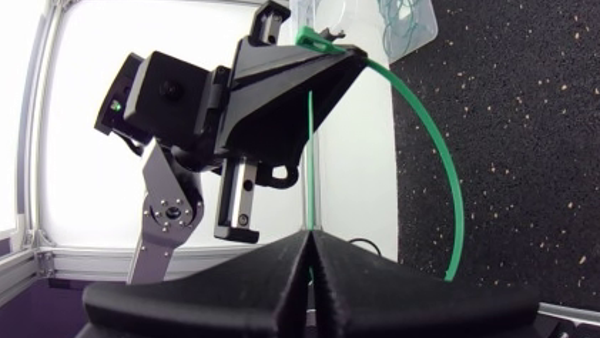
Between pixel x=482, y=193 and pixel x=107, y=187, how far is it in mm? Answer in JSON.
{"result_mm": 784}

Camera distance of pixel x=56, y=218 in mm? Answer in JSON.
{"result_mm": 642}

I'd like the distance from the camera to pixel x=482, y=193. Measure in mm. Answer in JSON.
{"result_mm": 366}

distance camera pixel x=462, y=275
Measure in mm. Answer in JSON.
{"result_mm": 393}

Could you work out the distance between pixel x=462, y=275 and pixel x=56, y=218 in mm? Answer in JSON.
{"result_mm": 875}

